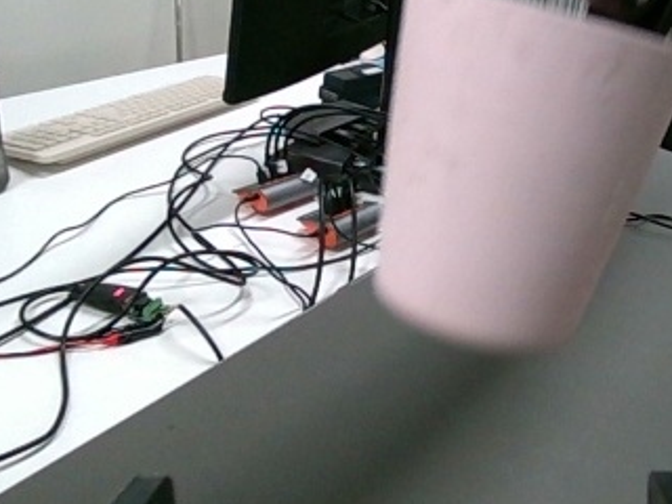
Question: Please tell me the depth of point x=133, y=139 as seen from the camera.
Answer: 119.4 cm

Question: depth of point x=337, y=59
Answer: 110.6 cm

Question: Please report the distance between the lens and point x=91, y=442.
Answer: 66.4 cm

Question: From where the camera is, is point x=97, y=185 the more distant one compared to point x=486, y=397?
Answer: yes

Question: What's the distance from my viewpoint to point x=15, y=435?
Answer: 67.5 cm

